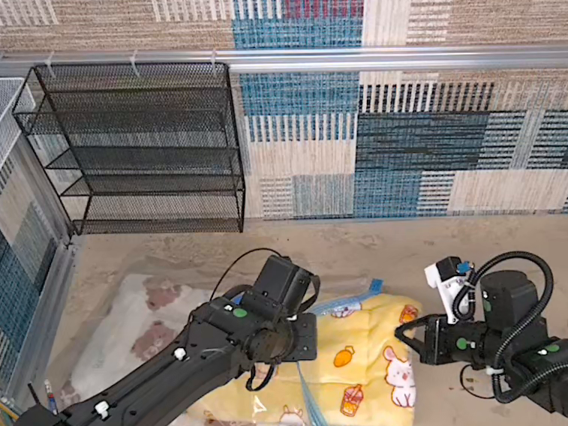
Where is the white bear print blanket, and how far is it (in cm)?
(146, 308), 103.9 cm
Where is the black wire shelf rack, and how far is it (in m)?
(124, 151), 1.125 m
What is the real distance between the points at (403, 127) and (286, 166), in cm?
24.5
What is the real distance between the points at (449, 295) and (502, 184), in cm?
51.4
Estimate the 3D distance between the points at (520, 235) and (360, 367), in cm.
54.7
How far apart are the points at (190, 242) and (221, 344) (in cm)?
65.6
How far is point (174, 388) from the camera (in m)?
0.53
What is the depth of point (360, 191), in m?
1.22
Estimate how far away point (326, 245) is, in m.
1.20
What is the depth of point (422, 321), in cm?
81.2
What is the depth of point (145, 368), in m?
0.54
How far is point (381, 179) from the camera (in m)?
1.19
